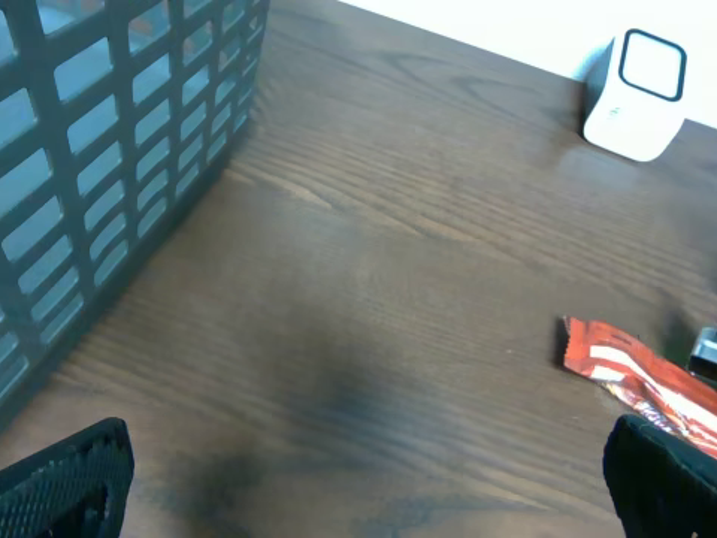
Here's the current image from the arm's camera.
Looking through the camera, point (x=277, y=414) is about 0.274 meters away.
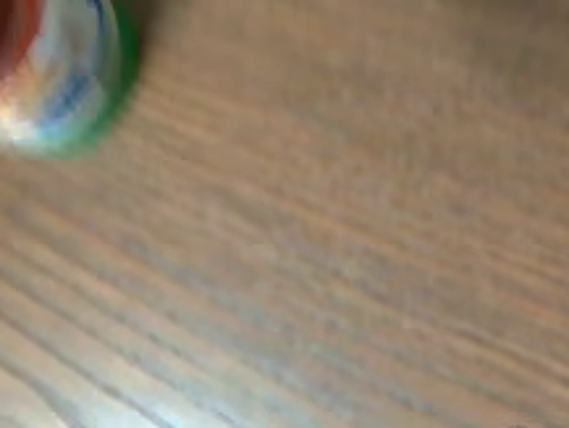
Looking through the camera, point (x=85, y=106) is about 0.262 meters away.
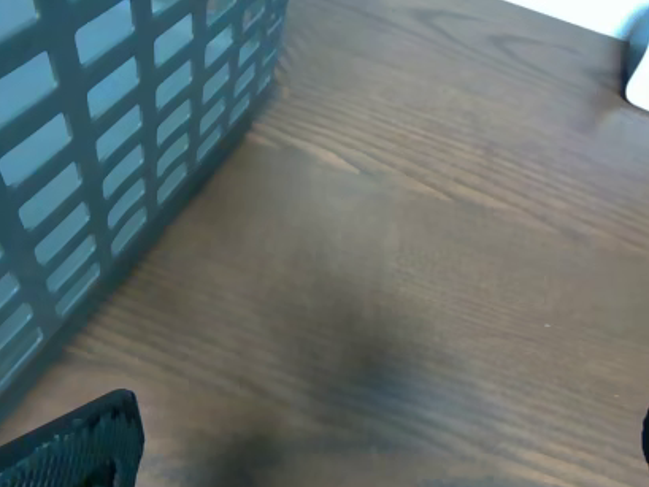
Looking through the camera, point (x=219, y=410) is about 0.270 meters away.
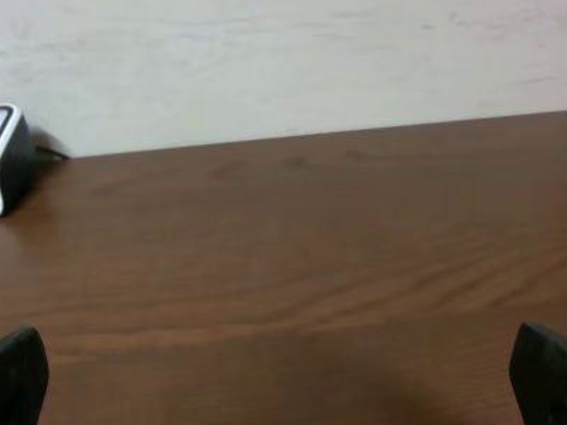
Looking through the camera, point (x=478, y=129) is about 0.602 meters away.
